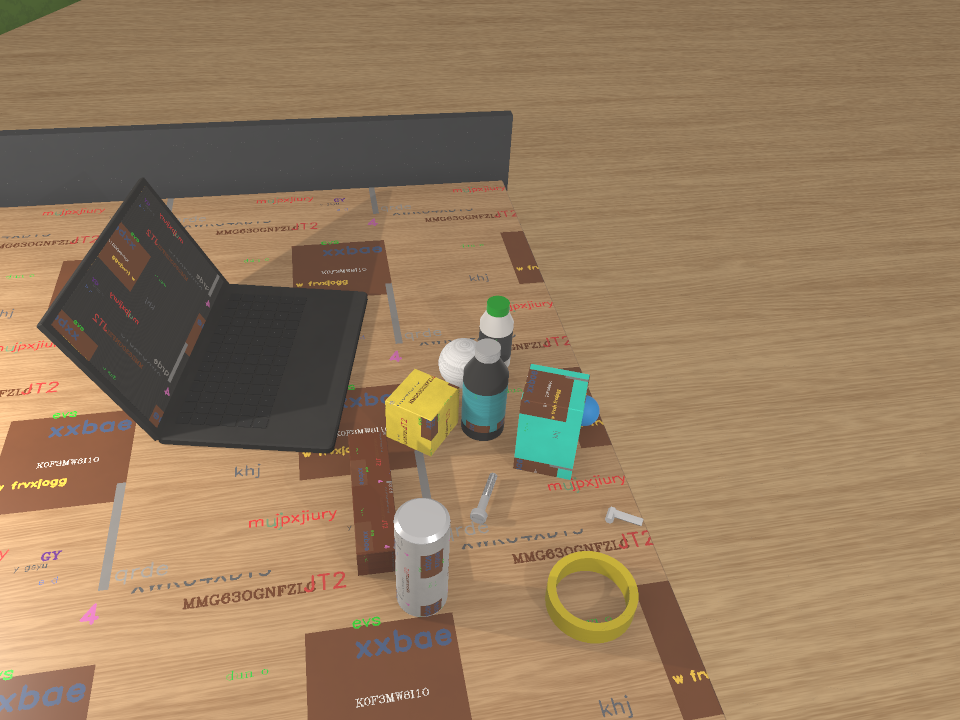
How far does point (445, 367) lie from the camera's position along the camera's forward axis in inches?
41.06

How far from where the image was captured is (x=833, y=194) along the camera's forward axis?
9.408ft

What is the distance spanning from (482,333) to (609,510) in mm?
293

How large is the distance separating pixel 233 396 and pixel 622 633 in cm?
55.5

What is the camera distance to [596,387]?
2.064 m

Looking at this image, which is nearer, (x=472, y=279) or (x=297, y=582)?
(x=297, y=582)

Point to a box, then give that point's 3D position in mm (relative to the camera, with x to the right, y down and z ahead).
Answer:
(422,412), at (-68, 62, 953)

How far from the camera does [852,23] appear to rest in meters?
4.227

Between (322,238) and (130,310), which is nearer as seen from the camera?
(130,310)

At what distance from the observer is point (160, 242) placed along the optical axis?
3.554 ft

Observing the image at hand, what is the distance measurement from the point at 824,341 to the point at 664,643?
1.662 meters

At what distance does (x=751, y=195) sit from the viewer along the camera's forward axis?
2834 mm

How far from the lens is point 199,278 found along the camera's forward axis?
1.141 metres

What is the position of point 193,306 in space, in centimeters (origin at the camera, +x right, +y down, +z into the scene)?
(-39.4, -7.4, 110.9)

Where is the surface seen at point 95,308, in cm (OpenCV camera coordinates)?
(-44.6, -6.0, 93.6)

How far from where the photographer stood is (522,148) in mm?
3014

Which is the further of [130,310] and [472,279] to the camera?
[472,279]

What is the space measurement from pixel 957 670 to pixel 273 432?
1373 millimetres
